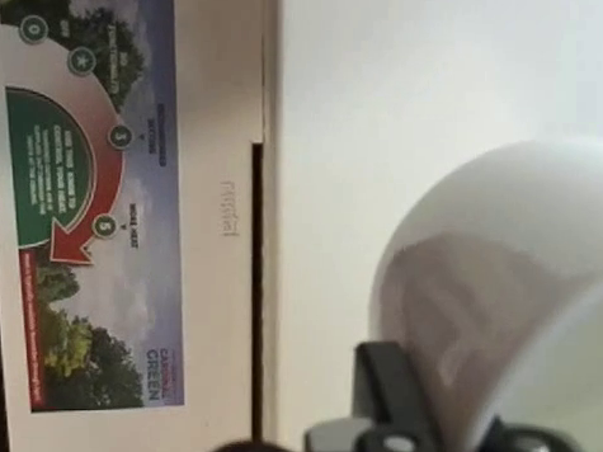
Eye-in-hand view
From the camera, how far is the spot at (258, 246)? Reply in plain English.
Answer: Around 44.5 cm.
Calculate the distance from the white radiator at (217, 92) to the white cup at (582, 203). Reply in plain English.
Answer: They're about 29.0 cm apart.
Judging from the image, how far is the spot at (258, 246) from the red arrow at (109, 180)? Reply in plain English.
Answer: Just about 7.6 cm.
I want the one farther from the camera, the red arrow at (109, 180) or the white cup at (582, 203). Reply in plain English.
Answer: The red arrow, by depth.
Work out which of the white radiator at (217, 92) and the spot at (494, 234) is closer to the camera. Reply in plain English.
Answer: That's the spot at (494, 234).
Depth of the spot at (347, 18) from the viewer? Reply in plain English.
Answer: That's 25.7 cm.
